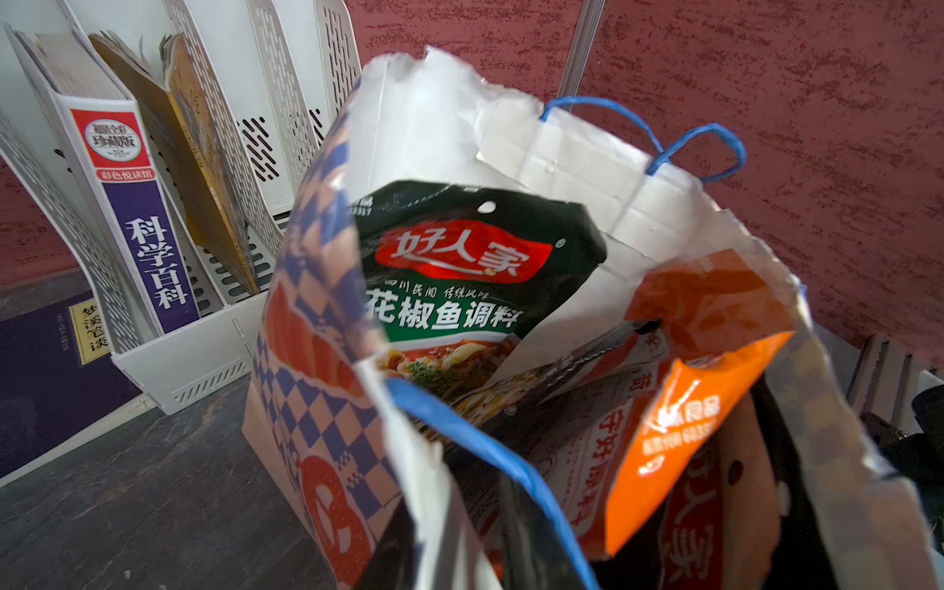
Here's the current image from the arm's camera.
To bring the tool in line with the bag at <427, 126>, nudge it left.
In the gripper's camera frame, the direction toward the bag at <427, 126> is up.
Judging by eye, the bag at <427, 126> is 17.0 centimetres from the camera.
